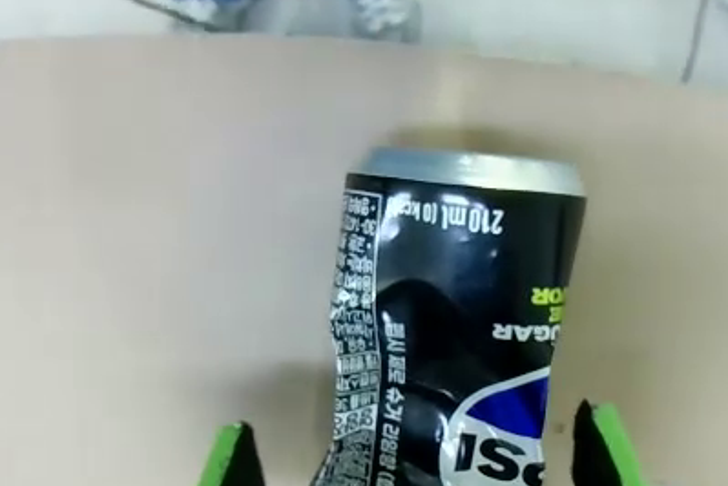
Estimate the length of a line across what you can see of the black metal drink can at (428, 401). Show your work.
Real size ≈ 4.5 cm
Endpoints: (335, 390), (547, 416)
Size in the image = √((547 − 335)² + (416 − 390)²) = 214 px
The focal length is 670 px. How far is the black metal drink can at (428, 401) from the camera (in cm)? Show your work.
Distance = focal length × real size ÷ size in the image = 670 × 4.5 ÷ 214 = 14.1 cm
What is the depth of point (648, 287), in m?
0.168
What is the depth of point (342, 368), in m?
0.142
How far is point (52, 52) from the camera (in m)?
0.168
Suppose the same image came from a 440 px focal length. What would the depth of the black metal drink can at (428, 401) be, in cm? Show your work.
Distance = focal length × real size ÷ size in the image = 440 × 4.5 ÷ 214 = 9.3 cm
